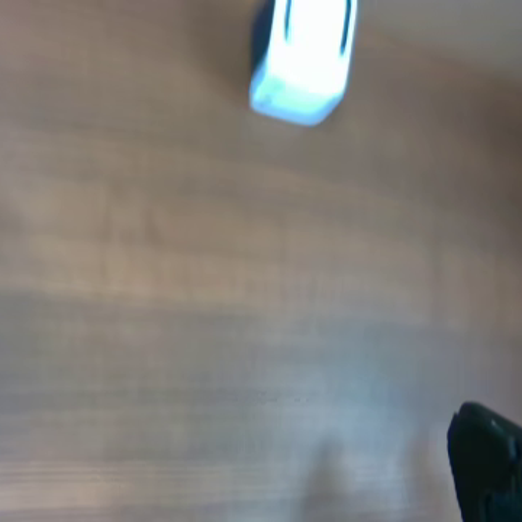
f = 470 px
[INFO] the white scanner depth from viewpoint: 439 millimeters.
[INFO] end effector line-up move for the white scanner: Right 82 millimeters; up 76 millimeters.
